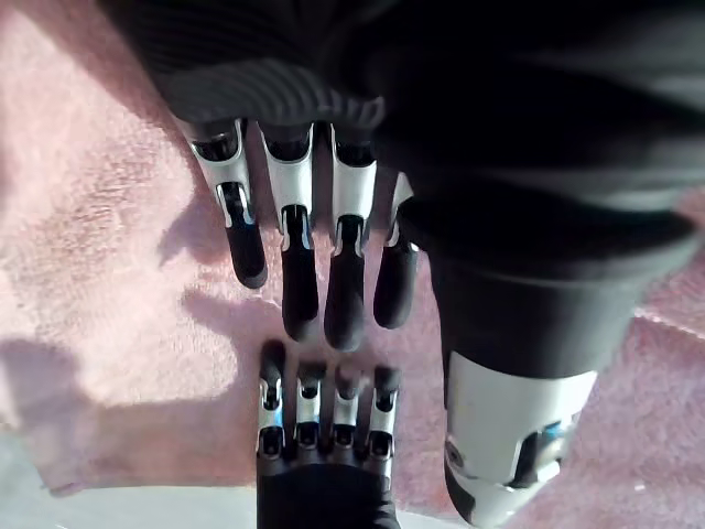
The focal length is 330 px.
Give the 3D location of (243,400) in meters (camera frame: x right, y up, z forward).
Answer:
(-0.076, -0.082, 0.217)

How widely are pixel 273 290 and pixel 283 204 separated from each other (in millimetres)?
53

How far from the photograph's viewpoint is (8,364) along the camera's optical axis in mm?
197

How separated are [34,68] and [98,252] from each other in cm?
8.0

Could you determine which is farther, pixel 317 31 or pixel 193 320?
pixel 193 320

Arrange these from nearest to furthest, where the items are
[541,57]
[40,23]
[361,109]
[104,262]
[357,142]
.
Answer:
[541,57], [361,109], [357,142], [40,23], [104,262]

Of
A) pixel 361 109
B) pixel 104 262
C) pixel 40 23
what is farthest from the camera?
pixel 104 262

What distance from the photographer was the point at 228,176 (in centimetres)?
12.7

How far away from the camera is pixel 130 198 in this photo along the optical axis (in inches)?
6.12

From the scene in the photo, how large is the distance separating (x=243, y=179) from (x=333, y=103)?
70 mm

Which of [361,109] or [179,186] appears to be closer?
[361,109]

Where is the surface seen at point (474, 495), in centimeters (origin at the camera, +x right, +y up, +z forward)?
(3.5, -6.7, 10.2)

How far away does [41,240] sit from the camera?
0.528ft

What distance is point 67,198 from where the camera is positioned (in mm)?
155

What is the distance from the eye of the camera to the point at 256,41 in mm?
61

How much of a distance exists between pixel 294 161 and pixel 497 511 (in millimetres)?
135

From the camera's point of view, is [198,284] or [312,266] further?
[198,284]

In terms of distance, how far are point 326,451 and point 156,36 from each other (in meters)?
0.198

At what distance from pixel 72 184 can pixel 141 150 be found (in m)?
0.038

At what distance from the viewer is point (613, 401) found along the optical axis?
0.157 m

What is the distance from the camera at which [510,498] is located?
97mm

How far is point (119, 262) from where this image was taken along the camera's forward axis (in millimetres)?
165

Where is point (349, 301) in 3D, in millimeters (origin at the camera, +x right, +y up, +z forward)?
(-5, -11, 143)
